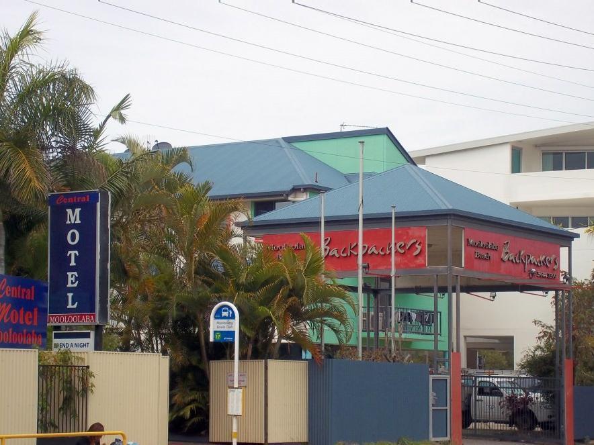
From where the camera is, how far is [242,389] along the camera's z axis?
1930 centimetres

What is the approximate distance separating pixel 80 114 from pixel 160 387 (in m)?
5.86

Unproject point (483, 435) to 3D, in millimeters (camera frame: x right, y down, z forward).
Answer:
(5807, 6655, 30828)

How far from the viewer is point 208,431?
73.9 feet

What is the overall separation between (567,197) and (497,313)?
9.21m

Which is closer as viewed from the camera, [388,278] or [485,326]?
[388,278]

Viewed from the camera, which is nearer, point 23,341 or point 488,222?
point 23,341

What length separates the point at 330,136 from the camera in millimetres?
52188

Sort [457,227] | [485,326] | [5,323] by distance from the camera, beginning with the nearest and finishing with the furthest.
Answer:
[5,323], [457,227], [485,326]

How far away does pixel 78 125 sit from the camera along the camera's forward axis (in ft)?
67.4

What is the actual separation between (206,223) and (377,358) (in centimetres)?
587

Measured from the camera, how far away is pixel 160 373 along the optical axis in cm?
1942

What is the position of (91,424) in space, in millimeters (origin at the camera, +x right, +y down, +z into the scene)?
(-3639, 3585, 17547)

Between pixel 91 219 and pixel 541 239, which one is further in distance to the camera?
pixel 541 239

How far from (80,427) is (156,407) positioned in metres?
1.93

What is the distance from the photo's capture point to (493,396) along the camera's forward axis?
102ft

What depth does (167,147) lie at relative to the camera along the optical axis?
5347 centimetres

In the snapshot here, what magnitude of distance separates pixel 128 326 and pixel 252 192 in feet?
76.9

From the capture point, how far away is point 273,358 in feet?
74.7

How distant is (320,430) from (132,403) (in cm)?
506

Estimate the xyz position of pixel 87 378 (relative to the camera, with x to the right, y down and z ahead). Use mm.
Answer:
(-3739, 2788, 17625)

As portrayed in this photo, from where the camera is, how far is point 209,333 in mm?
22859

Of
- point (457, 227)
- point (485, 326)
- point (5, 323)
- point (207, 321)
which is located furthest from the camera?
point (485, 326)
